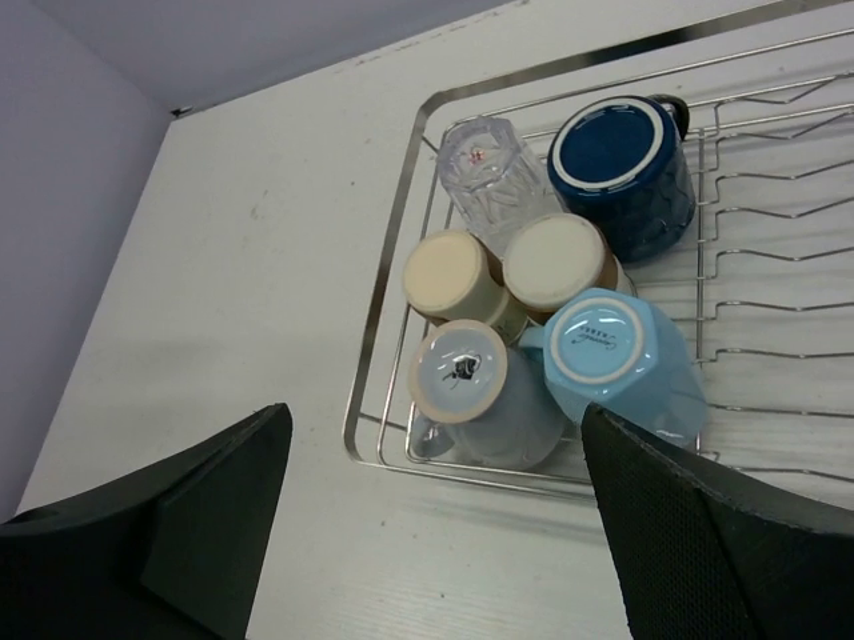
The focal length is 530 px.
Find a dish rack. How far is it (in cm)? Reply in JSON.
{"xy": [766, 280], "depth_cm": 36.3}
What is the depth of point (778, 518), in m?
0.062
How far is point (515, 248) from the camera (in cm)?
33.8
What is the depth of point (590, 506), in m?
0.369
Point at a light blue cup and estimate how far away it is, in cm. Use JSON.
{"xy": [614, 354], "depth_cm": 25.4}
